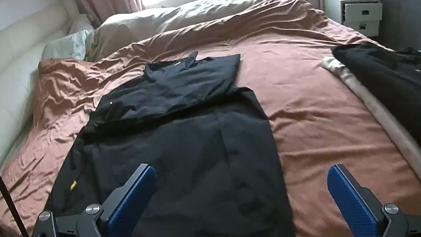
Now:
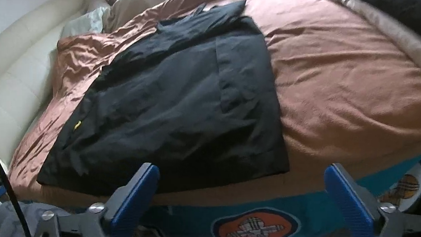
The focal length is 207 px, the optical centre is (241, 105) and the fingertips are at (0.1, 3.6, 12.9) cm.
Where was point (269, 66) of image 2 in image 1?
[278, 163]
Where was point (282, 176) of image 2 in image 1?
out of view
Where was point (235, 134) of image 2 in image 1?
[256, 236]
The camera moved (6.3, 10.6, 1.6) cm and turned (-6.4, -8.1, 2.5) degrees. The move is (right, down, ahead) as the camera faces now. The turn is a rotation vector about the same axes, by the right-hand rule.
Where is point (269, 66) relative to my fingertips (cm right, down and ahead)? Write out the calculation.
In image 1: (278, 163)
Lens distortion: small
Corrected for the turn = (278, 163) rotated by (6.4, 8.1, -2.5) degrees = (310, 138)
Shift in y = 138 - 66 = 72 px
Pixels from centre = 138 - 105 = 33 px
Depth = (focal length * move down - pixels from centre * move ahead) / shift = (207 * 10.6 - 33 * 1.6) / 72 = (2194.2 - 52.8) / 72 = 2141.4 / 72 = 29.7 cm
Right of the camera ~ 4.2 cm
Down from the camera ~ -5.7 cm
From the fingertips = (right, down, depth) - fingertips = (4.2, -5.7, 29.7) - (0.1, 3.6, 12.9) = (4.1, -9.3, 16.8) cm
Between the fingers? no
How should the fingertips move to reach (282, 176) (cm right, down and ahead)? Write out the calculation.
In image 1: out of view, so can't triangulate
Depth by eye ~ 18.9 cm
Right of the camera ~ 4.0 cm
Down from the camera ~ 6.8 cm
From the fingertips = (right, down, depth) - fingertips = (4.0, 6.8, 18.9) - (0.1, 3.6, 12.9) = (3.9, 3.2, 6.0) cm
Between the fingers? no
